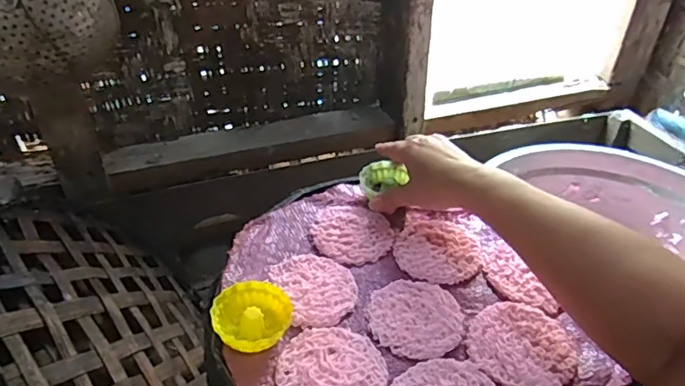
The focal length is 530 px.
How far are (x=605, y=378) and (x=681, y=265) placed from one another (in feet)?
0.393

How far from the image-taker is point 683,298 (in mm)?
303

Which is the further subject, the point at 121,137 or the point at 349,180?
the point at 121,137

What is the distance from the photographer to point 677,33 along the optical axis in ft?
3.237

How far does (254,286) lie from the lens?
1.446ft

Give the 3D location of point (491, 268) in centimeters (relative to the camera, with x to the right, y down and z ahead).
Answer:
(13.5, 6.9, 48.4)

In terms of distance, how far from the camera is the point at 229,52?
2.770 feet

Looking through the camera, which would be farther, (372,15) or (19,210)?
(372,15)

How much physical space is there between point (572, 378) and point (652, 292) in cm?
11.1

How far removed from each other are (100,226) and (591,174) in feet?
2.399

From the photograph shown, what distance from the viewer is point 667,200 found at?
0.816m

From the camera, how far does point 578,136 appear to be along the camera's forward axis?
0.943 m

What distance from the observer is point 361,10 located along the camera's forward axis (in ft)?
2.822

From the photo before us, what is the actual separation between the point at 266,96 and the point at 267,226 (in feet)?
1.435

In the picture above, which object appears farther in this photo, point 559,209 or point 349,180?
point 349,180

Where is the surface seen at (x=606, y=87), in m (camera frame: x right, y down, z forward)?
(0.527, -0.211, 1.068)

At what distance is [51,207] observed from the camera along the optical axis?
594 millimetres

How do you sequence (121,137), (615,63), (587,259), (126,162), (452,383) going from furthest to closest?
(615,63) > (121,137) > (126,162) > (452,383) > (587,259)

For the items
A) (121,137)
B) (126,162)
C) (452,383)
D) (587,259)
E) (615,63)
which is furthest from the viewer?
(615,63)

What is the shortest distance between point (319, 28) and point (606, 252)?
25.23 inches

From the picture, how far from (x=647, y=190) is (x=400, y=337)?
605 millimetres

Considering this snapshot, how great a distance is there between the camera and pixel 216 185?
0.827 meters

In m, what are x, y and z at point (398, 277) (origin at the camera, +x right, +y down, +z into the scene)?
(0.050, 0.077, 0.482)
